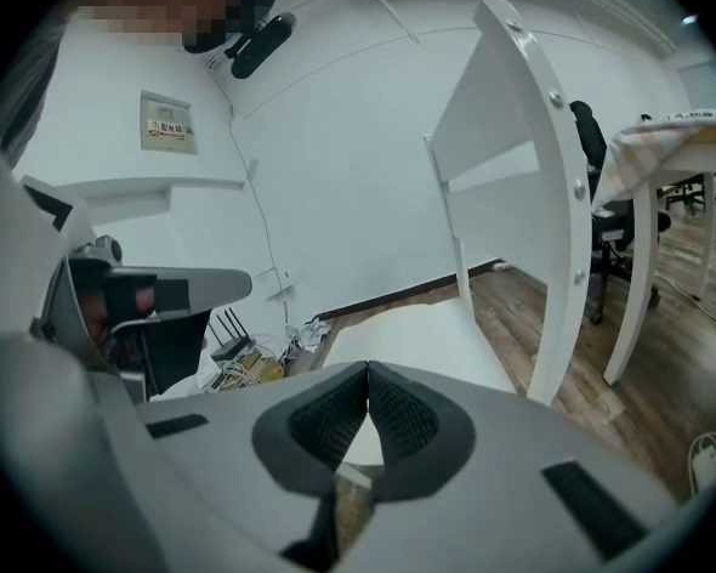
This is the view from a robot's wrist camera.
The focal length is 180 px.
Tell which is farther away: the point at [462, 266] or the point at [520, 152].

The point at [520, 152] is deeper.

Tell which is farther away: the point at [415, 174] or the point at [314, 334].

The point at [314, 334] is deeper.

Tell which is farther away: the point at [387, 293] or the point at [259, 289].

The point at [387, 293] is deeper.

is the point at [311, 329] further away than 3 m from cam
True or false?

False.

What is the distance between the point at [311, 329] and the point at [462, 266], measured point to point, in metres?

Around 1.25 m, point to point.

